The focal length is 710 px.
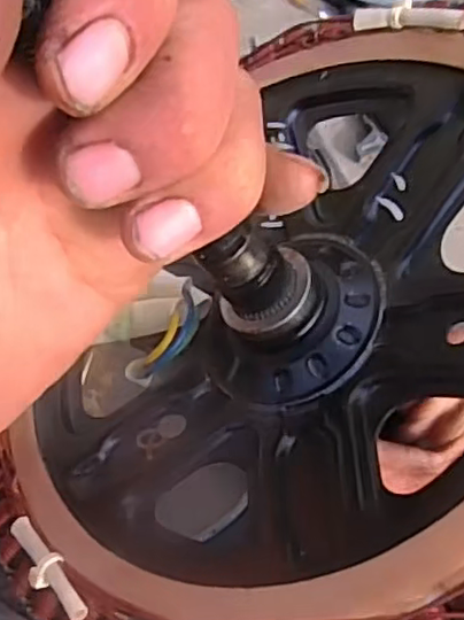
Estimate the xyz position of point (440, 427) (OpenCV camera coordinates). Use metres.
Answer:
(0.047, 0.027, 0.162)

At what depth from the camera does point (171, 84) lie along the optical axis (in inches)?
5.06

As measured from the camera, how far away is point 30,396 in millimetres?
176

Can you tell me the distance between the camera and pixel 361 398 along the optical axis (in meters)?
0.18

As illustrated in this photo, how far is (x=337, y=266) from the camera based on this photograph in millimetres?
202

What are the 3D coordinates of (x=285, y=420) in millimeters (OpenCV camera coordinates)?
(14, 30, 190)

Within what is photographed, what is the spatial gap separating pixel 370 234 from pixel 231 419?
6.6 centimetres

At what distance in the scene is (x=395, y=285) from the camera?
0.20 meters

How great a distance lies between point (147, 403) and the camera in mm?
211

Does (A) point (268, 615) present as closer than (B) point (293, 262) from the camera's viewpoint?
Yes

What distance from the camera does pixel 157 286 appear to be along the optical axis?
221mm

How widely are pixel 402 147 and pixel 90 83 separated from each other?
0.372ft

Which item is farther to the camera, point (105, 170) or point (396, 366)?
point (396, 366)

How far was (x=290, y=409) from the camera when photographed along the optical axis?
0.19m

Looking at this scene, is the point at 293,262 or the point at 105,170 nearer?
the point at 105,170

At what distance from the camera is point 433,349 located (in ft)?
0.58

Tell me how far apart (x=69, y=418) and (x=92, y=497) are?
0.102 ft

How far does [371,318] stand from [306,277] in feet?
0.07

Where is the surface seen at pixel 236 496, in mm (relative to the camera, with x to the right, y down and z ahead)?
(1, 48, 179)

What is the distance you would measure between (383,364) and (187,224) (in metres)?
0.07
